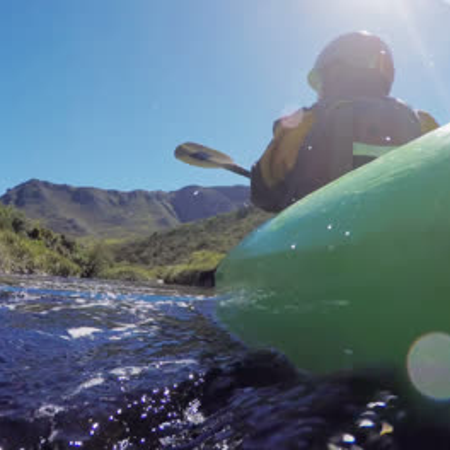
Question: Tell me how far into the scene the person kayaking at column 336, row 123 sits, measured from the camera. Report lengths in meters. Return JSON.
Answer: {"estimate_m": 1.288}

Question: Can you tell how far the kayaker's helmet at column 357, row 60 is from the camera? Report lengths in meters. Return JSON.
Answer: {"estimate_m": 1.441}

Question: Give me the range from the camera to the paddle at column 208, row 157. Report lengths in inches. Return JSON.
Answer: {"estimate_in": 76.0}

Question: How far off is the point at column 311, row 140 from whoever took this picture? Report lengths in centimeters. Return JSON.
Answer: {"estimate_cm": 135.6}

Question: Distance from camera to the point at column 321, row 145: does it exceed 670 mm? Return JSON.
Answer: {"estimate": true}

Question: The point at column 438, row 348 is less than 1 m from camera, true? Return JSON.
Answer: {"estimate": true}

